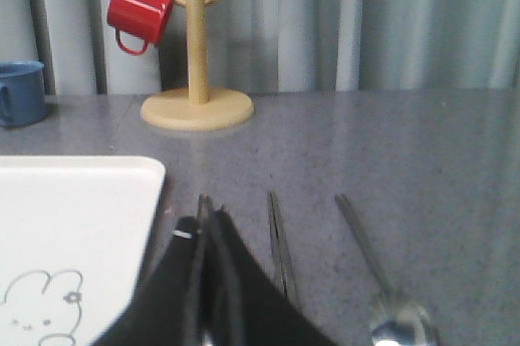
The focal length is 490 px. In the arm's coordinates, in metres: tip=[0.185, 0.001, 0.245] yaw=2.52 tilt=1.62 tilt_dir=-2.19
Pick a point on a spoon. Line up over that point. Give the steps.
Spoon: at (402, 326)
Where the gripper would land: below the image
Offset right in the image ≈ 0.106 m
Offset up in the image ≈ 0.137 m
Image right, in the arm's axes = (cos(yaw), sin(yaw)) = (cos(2.52), sin(2.52)) = (-0.813, 0.582)
Image up, in the arm's axes = (-sin(yaw), cos(yaw)) = (-0.582, -0.813)
Move = offset right × image right + offset up × image up = 0.106 × (-0.813, 0.582) + 0.137 × (-0.582, -0.813) = (-0.166, -0.050) m
Goal = tip + move = (0.185, 0.001) + (-0.166, -0.050) = (0.019, -0.049) m
Length of the move = √((-0.166)² + (-0.050)²) = 0.173 m
Lined up before moving (within 0.02 m)? 0.173 ≥ 0.02, so no
